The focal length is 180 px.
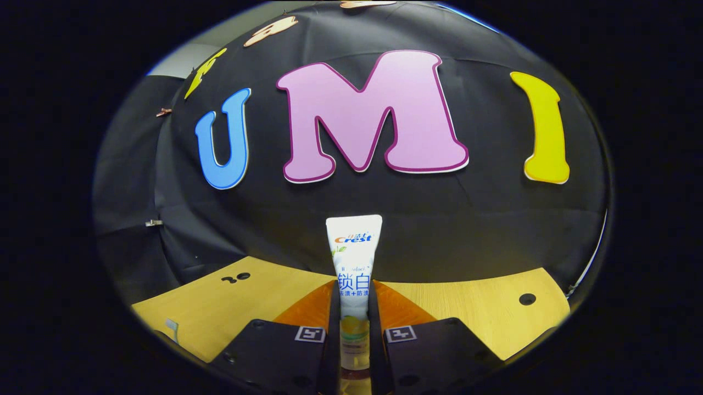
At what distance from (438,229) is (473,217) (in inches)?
3.10

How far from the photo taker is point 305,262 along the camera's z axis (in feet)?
1.67

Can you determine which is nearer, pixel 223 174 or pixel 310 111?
pixel 310 111

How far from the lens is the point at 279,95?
30.9 cm

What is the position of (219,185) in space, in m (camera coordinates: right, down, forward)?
(-0.420, -0.060, 0.446)

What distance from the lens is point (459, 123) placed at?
24.5cm

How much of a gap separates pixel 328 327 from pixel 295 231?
39.9cm

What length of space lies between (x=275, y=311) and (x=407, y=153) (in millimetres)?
506

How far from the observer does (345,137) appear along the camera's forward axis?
30.6 centimetres

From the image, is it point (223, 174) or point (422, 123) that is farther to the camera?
point (223, 174)

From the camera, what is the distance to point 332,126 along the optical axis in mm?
304

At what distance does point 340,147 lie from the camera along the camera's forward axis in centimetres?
31.4

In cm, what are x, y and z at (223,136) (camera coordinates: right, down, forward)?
(-37.6, -21.7, 38.3)

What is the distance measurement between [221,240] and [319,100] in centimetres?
74.4

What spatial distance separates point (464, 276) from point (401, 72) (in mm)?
545

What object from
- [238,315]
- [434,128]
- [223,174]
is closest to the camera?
[434,128]

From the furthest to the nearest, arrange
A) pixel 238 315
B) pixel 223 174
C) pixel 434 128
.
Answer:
pixel 223 174 → pixel 238 315 → pixel 434 128

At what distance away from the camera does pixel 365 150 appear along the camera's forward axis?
30.4 centimetres

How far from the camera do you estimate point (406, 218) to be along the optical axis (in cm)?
33.9

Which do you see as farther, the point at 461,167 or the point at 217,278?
the point at 217,278

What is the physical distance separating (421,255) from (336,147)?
0.32 m

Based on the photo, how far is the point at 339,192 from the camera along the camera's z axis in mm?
355

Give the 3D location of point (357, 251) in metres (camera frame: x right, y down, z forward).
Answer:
(0.005, 0.045, 0.138)
